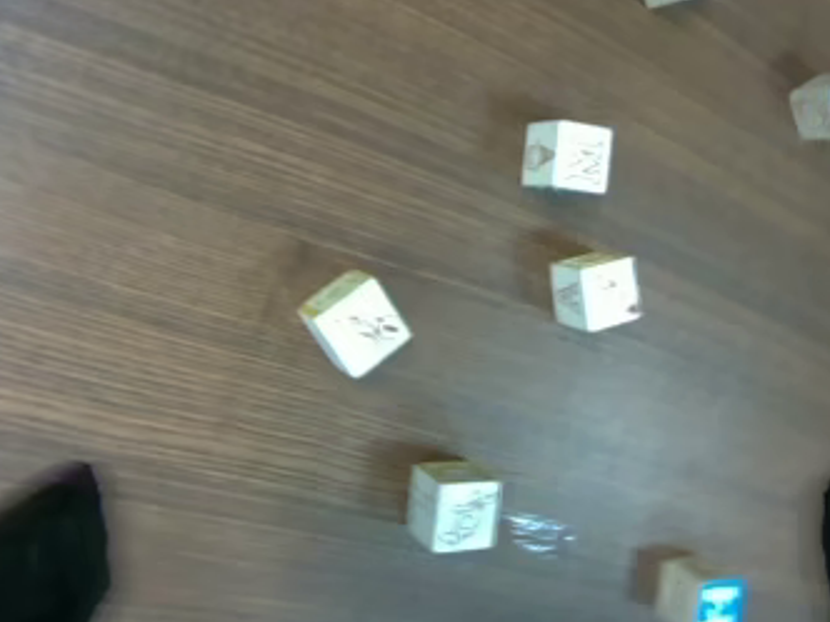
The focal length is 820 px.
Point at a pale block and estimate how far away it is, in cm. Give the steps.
Position in the image: (353, 318)
Edge pixels: (330, 286), (381, 360)
Apparent span = √((381 - 330)² + (360 - 286)²) = 90 px
Real span ≈ 3.6 cm
Depth = focal length × real span / apparent span = 820 × 3.6 / 90 = 32.8 cm
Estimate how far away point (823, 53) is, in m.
0.482
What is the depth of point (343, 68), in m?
0.348
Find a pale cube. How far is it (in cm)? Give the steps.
Position in the image: (596, 301)
Edge pixels: (553, 298), (637, 285)
Apparent span = √((637 - 553)² + (298 - 285)²) = 85 px
Real span ≈ 4.1 cm
Depth = focal length × real span / apparent span = 820 × 4.1 / 85 = 39.6 cm
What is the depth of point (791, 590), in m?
0.489
